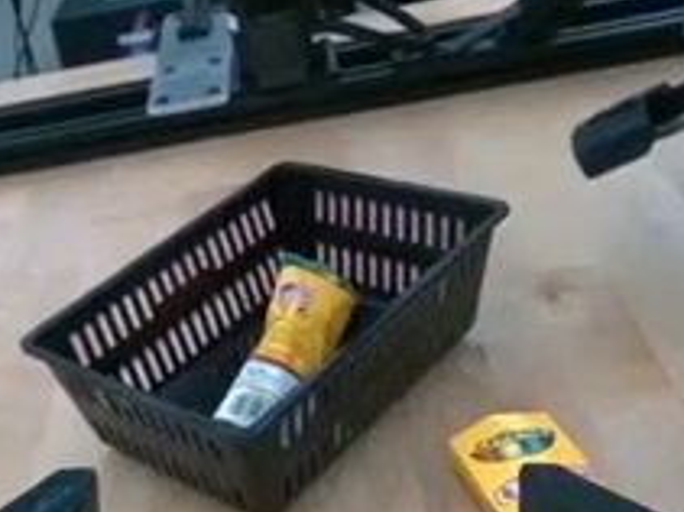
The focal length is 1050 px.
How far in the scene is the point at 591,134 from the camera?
427mm

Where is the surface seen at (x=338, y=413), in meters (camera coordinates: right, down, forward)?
(-0.002, 0.053, 0.352)

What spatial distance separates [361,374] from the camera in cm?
35.7

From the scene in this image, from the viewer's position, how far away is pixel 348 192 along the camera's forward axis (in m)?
0.433

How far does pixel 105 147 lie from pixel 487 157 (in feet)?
0.752

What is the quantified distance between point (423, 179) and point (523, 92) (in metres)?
0.110

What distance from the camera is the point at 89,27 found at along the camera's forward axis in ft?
9.167

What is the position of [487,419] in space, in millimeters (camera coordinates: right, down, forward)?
(46, 54, 350)

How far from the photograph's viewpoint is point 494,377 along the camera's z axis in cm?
39.5

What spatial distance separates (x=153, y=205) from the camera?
1.853ft

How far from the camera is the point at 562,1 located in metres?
0.613

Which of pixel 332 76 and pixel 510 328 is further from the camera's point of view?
pixel 332 76

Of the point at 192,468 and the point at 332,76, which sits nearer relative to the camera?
the point at 192,468

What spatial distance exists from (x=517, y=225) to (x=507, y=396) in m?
0.126

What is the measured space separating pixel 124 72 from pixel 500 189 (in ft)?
1.053

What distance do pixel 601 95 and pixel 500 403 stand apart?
0.898 feet

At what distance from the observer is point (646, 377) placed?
0.384 meters

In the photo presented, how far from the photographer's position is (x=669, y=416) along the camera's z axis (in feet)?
1.195

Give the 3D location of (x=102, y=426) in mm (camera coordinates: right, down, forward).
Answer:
(-87, 61, 368)

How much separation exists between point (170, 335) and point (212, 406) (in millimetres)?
35

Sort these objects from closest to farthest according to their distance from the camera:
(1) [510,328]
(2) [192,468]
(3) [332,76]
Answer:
(2) [192,468], (1) [510,328], (3) [332,76]

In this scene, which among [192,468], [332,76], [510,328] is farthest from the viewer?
[332,76]
